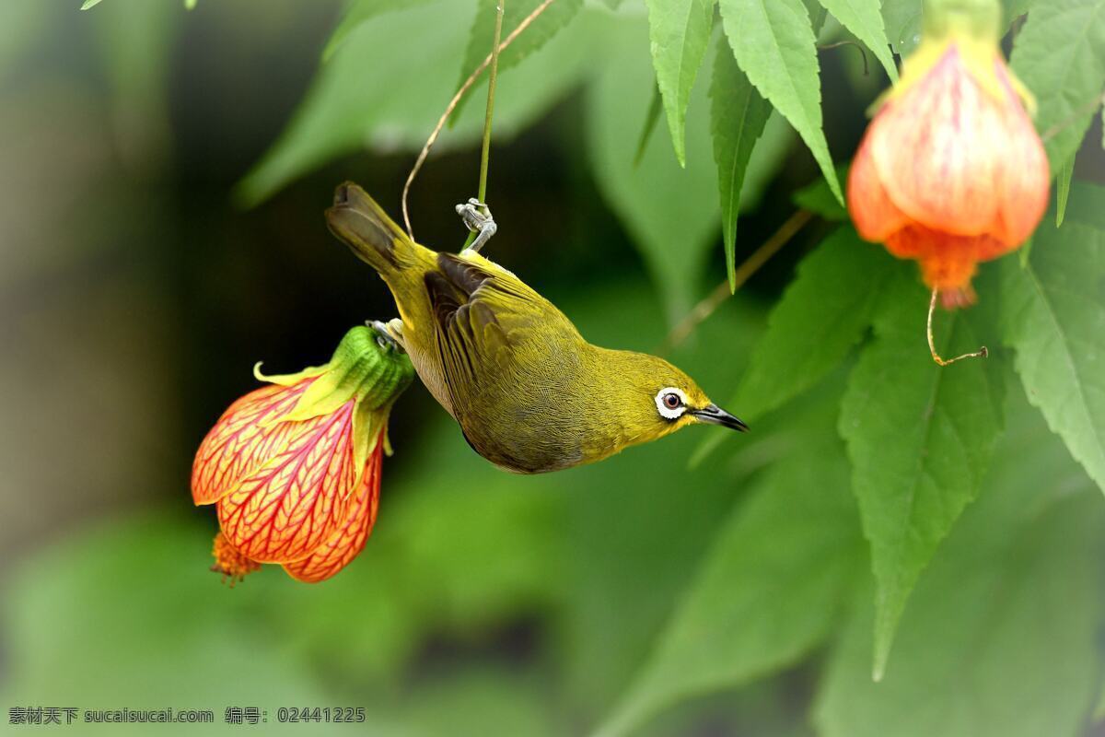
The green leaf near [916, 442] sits 37.4 cm from the camera.
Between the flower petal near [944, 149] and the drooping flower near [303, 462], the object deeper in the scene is the drooping flower.
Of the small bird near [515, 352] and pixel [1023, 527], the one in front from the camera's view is the small bird near [515, 352].
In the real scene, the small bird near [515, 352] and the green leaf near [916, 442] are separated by 9.2 cm, point to point.
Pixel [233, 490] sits 36.5 cm from the camera.
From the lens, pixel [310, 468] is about 36.8 cm away.
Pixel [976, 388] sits 37.5 cm from the camera.
